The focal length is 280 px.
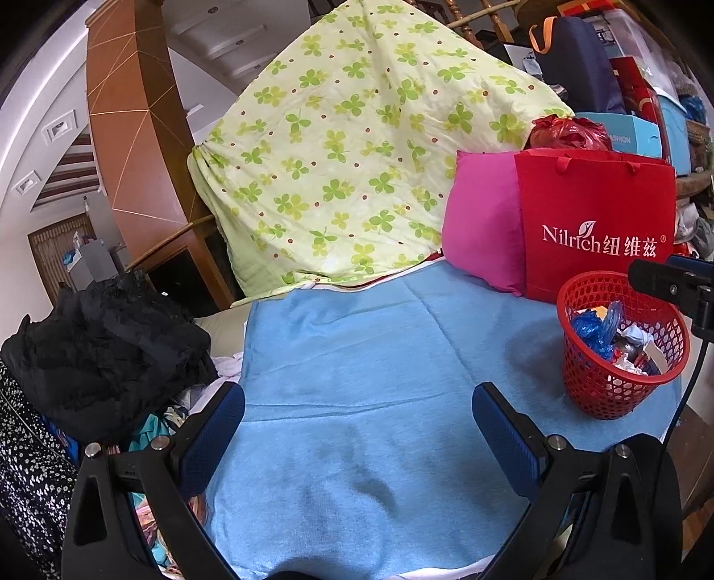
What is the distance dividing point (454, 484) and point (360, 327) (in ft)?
1.535

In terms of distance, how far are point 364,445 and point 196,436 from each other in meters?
0.373

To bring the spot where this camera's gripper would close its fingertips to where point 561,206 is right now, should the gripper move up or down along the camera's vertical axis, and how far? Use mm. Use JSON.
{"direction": "up", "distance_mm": 210}

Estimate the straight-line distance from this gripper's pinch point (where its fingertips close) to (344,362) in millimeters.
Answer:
472

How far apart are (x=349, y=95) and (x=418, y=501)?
1284mm

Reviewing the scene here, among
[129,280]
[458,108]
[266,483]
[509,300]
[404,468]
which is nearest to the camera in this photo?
[404,468]

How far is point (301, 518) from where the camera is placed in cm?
30.2

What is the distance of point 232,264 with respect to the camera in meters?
1.143

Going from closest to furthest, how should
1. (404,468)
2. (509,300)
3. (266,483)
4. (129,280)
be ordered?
1. (404,468)
2. (266,483)
3. (509,300)
4. (129,280)

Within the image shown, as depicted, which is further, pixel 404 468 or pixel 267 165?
pixel 267 165

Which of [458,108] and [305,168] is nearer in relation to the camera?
[458,108]

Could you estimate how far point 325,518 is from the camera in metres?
0.297

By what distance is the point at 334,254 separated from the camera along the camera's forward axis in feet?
3.301

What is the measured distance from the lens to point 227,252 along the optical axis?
3.693 ft

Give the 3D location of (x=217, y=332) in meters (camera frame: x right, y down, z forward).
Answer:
(-0.487, 0.091, 0.867)

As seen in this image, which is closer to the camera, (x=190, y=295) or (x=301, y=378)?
(x=301, y=378)

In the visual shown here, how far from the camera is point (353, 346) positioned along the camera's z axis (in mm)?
637

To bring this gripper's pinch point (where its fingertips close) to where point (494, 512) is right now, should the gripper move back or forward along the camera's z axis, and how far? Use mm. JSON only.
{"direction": "forward", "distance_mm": 95}

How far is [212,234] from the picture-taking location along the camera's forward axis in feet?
3.405

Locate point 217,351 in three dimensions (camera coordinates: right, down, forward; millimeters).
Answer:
(-457, 147, 811)

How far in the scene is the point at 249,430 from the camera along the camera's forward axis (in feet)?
1.614

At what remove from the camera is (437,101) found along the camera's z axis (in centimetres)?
67.8

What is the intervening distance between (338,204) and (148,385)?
0.925 m

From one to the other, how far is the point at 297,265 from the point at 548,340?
888 mm

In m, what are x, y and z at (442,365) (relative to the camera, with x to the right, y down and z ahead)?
(0.158, 0.108, 0.481)

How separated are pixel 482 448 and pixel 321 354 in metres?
0.434

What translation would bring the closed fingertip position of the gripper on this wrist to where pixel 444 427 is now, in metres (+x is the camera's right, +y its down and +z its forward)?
(0.131, 0.147, 0.238)
